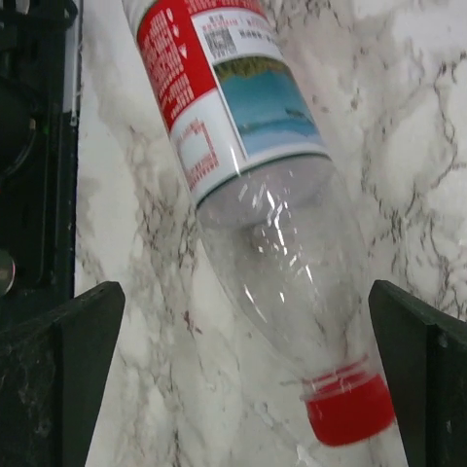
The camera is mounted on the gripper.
So how far away from us is the red cap in this picture?
That's 146 millimetres.
Left or right: where is the red cap relative to the jaws?
Pretty sure it's right.
